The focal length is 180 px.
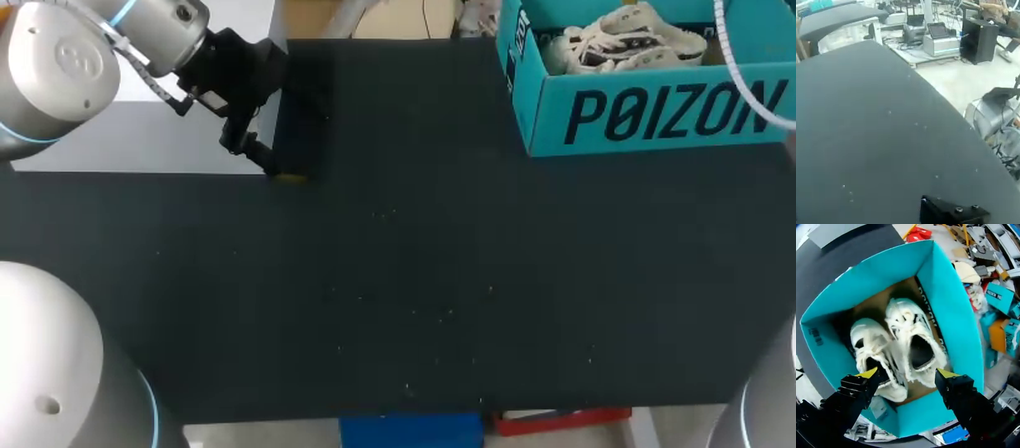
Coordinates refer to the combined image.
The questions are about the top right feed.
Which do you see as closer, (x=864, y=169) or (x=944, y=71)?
(x=864, y=169)

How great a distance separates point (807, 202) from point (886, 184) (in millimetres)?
140

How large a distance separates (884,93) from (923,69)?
160.8 cm

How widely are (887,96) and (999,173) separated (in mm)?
304

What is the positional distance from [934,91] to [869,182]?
27.7 cm

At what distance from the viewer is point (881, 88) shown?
17.71 inches

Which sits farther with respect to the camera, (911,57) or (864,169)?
(911,57)

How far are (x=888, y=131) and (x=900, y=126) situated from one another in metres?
0.026

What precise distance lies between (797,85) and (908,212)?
0.497m

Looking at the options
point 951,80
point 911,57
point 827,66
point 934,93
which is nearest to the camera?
point 934,93

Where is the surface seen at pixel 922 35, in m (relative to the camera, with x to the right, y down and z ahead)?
(0.261, -1.050, 2.254)

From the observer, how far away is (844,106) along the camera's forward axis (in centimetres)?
39.9

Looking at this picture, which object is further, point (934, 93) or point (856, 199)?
point (934, 93)

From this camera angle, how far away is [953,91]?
168.6 centimetres

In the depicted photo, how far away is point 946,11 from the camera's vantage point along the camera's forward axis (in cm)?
409.8

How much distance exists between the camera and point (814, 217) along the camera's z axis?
20.8cm

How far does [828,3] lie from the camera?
2.153 m

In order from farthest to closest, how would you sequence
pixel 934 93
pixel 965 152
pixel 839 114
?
1. pixel 934 93
2. pixel 839 114
3. pixel 965 152

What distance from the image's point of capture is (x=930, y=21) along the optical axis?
6.631 ft

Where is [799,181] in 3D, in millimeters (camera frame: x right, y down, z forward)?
(-191, 124, 252)

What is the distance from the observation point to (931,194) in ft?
0.834

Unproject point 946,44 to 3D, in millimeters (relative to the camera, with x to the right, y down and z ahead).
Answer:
(491, -801, 1954)

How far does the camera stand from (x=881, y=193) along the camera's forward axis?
25.2cm
